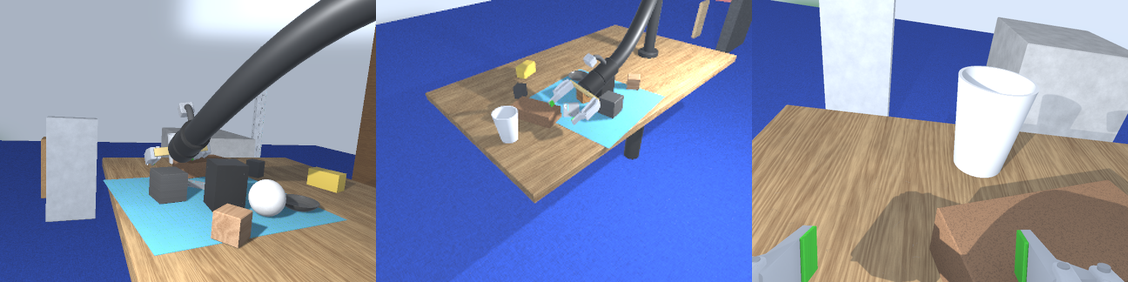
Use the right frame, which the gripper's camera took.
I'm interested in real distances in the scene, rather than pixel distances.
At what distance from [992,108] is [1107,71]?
3.701 feet

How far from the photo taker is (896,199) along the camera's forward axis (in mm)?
243

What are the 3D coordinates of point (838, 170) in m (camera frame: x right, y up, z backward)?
(-0.090, -0.026, -0.263)

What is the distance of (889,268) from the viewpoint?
190mm

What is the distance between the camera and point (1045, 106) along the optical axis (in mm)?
1225

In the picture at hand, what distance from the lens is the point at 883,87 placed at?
136.9 cm

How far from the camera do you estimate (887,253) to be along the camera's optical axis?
0.652 feet

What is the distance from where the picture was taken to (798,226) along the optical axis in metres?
0.21

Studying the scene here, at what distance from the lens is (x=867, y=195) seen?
0.796 feet

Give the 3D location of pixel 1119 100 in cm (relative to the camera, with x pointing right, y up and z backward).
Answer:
(73.8, 16.6, -122.0)

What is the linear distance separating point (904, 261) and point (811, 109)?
232 millimetres

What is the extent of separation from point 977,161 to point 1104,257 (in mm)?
129

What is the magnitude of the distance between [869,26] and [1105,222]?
1.23 m

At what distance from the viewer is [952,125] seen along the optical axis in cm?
36.7

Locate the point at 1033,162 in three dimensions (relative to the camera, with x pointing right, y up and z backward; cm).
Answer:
(10.1, -2.3, -32.2)

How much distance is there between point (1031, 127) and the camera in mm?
1275
